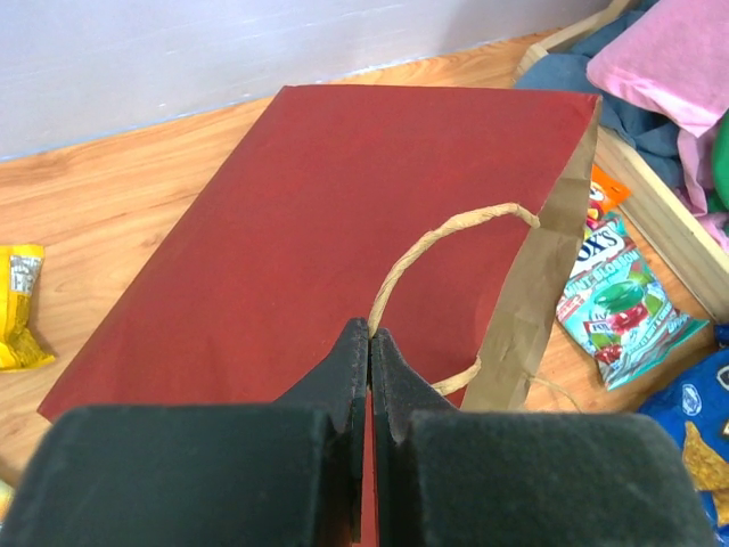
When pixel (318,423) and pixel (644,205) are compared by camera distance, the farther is pixel (644,205).
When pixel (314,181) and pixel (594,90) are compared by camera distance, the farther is pixel (594,90).
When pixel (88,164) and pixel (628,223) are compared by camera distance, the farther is pixel (628,223).
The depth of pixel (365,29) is 47.2 centimetres.
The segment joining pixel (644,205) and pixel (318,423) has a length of 55.6 centimetres.
